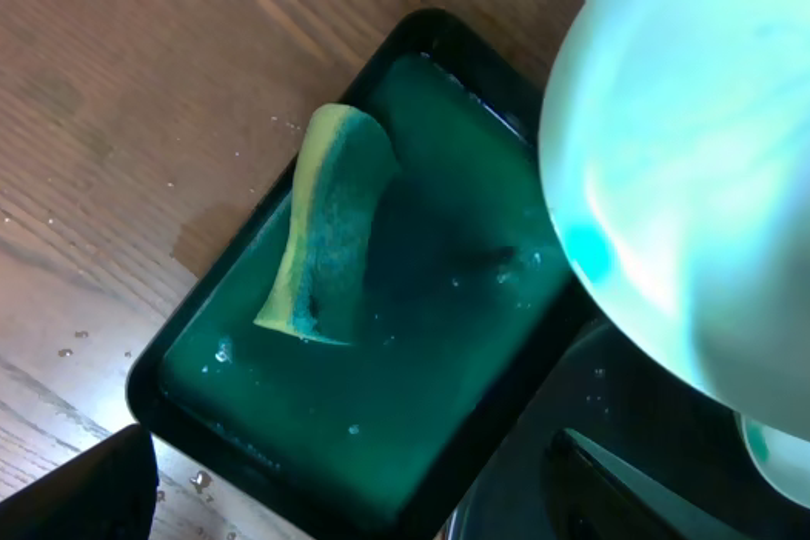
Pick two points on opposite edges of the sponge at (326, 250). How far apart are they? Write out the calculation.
Physical size ≈ 11.2 cm
Edge pixels: (303, 339), (363, 113)
Size in the image = √((363 − 303)² + (339 − 113)²) = 234 px
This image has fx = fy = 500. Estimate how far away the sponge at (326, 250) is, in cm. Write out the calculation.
Distance = focal length × physical size ÷ size in the image = 500 × 11.2 ÷ 234 = 23.9 cm
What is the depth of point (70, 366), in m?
0.28
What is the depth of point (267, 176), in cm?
29.5
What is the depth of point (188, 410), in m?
0.29
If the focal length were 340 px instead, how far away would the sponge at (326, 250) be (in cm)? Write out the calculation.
Distance = focal length × physical size ÷ size in the image = 340 × 11.2 ÷ 234 = 16.3 cm
